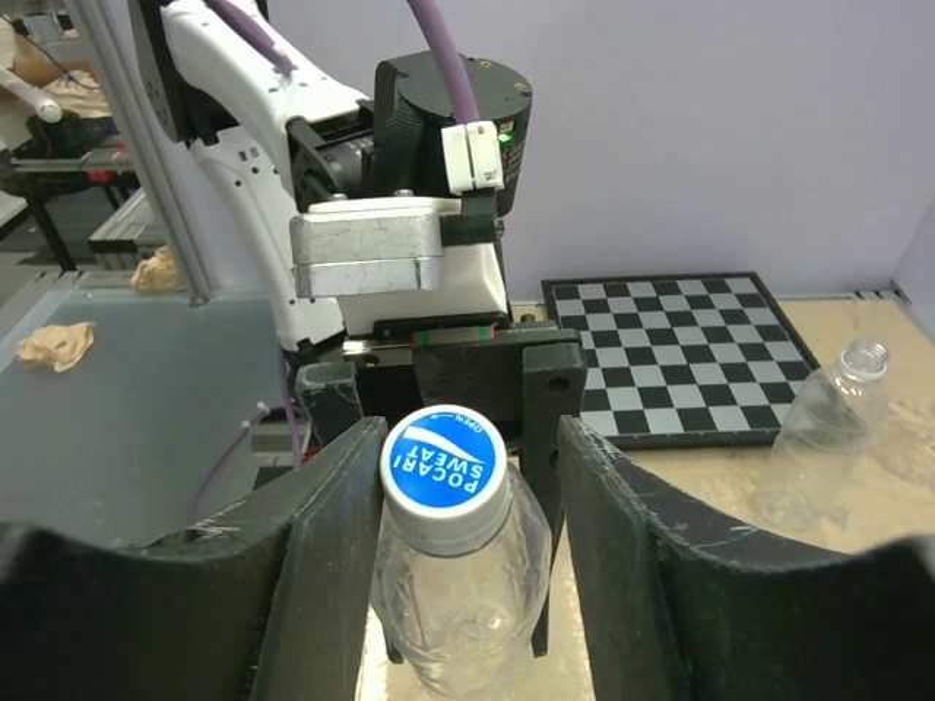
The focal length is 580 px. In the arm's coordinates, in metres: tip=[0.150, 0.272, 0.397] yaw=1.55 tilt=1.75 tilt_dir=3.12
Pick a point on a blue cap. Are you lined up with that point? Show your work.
Blue cap: at (443, 463)
Where the gripper would land if lowered vertically: below the picture
Error right in the picture ≈ -0.007 m
Error up in the picture ≈ -0.020 m, after correcting for the viewing angle (in raw pixels, the point is above the landing spot)
Picture right, in the arm's axes = (cos(yaw), sin(yaw)) = (cos(1.55), sin(1.55)) = (0.021, 1.000)
Picture up, in the arm's axes = (-sin(yaw), cos(yaw)) = (-1.000, 0.021)
Move = error right × picture right + error up × picture up = -0.007 × (0.021, 1.000) + (-0.020) × (-1.000, 0.021) = (0.020, -0.007) m
Goal = tip + move = (0.150, 0.272) + (0.020, -0.007) = (0.170, 0.265) m
Distance to move = √(0.020² + (-0.007)²) = 0.021 m
Lined up (within 0.02 m)? 0.021 ≥ 0.02, so no
